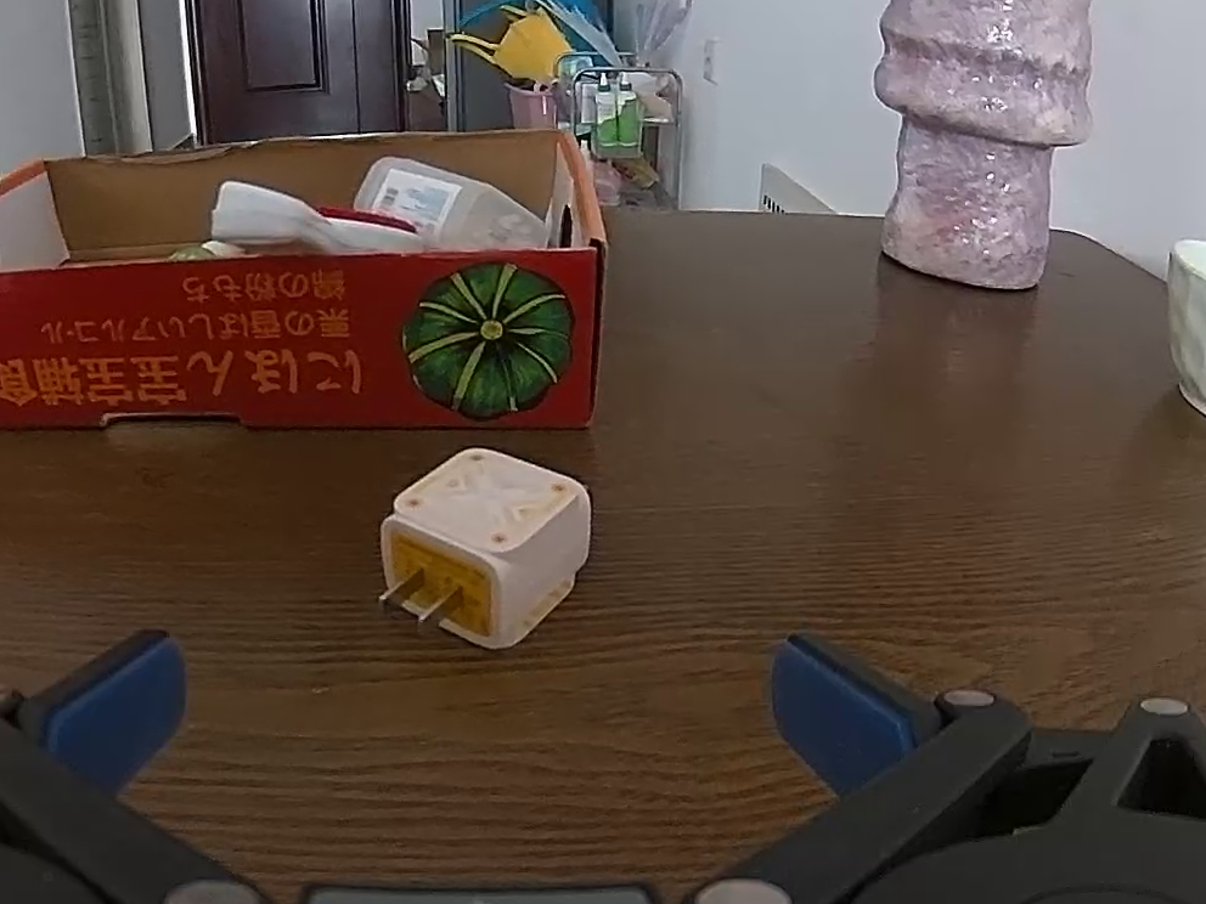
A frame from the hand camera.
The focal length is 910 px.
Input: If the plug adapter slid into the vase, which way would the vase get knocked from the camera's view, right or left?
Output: right
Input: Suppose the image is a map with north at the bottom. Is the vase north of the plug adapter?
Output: no
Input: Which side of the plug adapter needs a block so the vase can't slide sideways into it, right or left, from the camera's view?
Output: right
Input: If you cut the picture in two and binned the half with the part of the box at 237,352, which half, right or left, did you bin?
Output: left
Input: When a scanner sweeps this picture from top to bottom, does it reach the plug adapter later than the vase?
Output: yes
